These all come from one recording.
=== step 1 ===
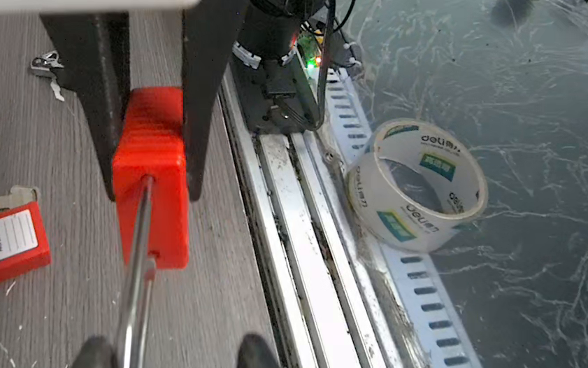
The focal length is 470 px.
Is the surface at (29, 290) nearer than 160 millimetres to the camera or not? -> No.
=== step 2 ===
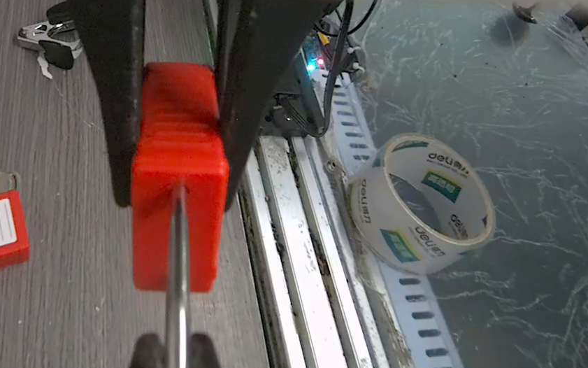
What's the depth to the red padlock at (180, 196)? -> Somewhere near 98 millimetres.
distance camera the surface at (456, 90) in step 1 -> Depth: 532 millimetres.
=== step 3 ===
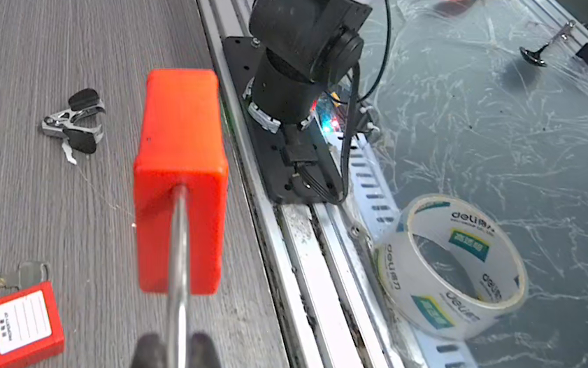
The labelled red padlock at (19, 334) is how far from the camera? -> Looks like 269 millimetres.
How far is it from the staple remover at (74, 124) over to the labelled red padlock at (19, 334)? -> They're about 168 millimetres apart.
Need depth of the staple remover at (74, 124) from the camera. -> The depth is 370 millimetres.
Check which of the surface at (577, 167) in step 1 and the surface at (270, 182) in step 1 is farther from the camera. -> That would be the surface at (577, 167) in step 1.
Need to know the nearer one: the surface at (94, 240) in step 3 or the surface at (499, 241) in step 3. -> The nearer one is the surface at (94, 240) in step 3.
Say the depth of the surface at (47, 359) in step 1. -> It's roughly 286 millimetres from the lens.
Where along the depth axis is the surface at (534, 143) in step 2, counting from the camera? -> It's 543 millimetres away.
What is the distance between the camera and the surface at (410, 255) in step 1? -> Depth: 415 millimetres.
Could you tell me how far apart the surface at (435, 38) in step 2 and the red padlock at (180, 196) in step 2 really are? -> Roughly 530 millimetres.
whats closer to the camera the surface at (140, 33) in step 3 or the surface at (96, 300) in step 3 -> The surface at (96, 300) in step 3 is closer.
